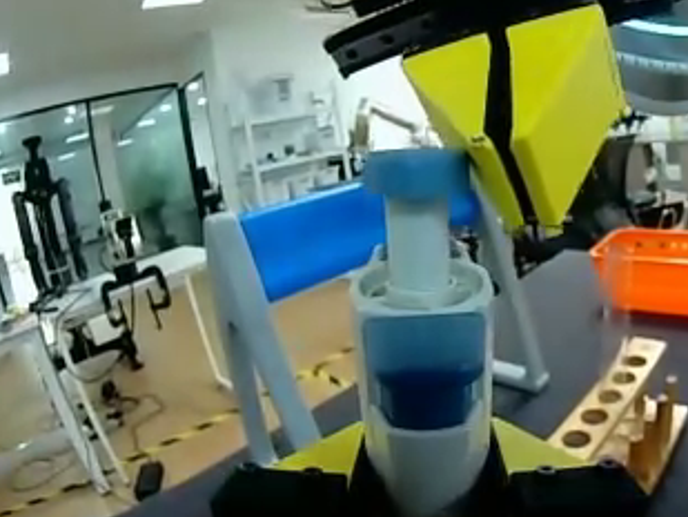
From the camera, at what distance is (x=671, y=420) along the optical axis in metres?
0.313

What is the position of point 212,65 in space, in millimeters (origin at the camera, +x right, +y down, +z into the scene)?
(-1522, -2098, 4820)

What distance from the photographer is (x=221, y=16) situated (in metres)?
4.371

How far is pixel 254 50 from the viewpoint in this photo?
4.964 metres

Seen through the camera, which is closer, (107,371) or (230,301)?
(230,301)

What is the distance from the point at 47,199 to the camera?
2.562 meters

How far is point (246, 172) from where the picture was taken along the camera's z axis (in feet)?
16.502

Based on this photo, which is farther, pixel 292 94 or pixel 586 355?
pixel 292 94

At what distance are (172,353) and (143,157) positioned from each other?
3590 millimetres

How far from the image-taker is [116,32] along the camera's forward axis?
12.922ft

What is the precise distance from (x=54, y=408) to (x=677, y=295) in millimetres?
3098

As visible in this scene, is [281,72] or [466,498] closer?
[466,498]

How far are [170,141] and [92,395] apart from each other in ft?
13.614

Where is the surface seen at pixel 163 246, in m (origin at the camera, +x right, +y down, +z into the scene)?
(-2.371, -0.146, 5.880)

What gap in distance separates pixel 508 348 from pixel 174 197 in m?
5.983

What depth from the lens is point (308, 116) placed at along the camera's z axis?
5.219 m

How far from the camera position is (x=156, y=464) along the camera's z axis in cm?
170.0

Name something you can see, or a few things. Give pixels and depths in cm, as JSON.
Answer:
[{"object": "pipette", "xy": [421, 362], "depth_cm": 9.0}]
